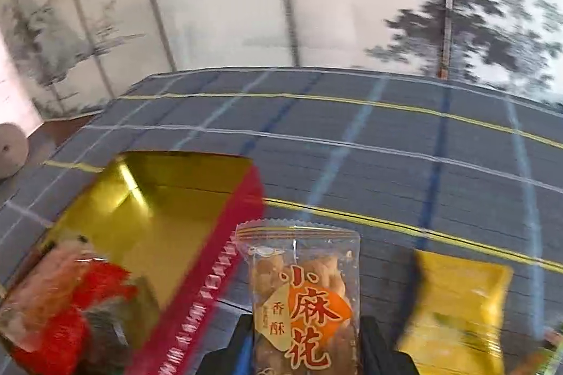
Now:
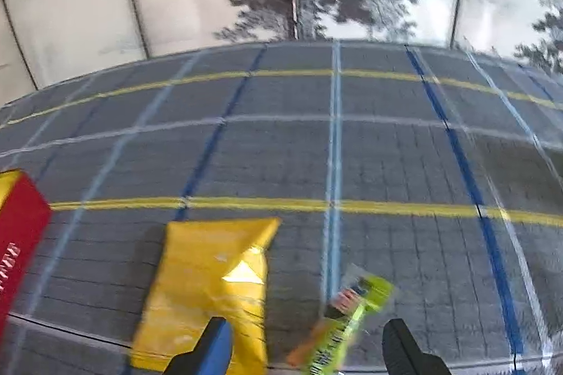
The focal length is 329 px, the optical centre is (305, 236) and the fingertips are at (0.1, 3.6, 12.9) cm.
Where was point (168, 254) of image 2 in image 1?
[431, 280]
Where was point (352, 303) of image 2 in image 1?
[559, 340]
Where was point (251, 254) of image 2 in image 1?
[497, 293]
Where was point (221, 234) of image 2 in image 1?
[474, 271]
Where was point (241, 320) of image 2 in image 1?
[489, 342]
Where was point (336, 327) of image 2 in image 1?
[548, 355]
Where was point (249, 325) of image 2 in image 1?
[493, 347]
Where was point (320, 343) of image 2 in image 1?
[537, 366]
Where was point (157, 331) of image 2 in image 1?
[419, 343]
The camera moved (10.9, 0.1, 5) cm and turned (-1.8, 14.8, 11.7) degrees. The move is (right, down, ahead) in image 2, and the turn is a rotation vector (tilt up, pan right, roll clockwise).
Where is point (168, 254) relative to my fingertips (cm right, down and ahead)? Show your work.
In image 1: (431, 280)
Lens distortion: too large to triangulate
Estimated depth ≈ 17.4 cm
Right of the camera ≈ -7.7 cm
Down from the camera ≈ 1.0 cm
From the fingertips = (right, down, depth) − fingertips = (-7.7, 1.0, 17.4) − (0.1, 3.6, 12.9) = (-7.8, -2.6, 4.5) cm
Between the fingers? no
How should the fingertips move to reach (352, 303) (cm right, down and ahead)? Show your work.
In image 1: (559, 340)
Lens distortion: too large to triangulate
Estimated depth ≈ 15.2 cm
Right of the camera = (x − centre x) × depth / focal length = (352 − 305) × 15.2 / 329 = 2.2 cm
Down from the camera = (y − centre y) × depth / focal length = (303 − 236) × 15.2 / 329 = 3.1 cm
From the fingertips = (right, down, depth) − fingertips = (2.2, 3.1, 15.2) − (0.1, 3.6, 12.9) = (2.1, -0.5, 2.3) cm
Between the fingers? no
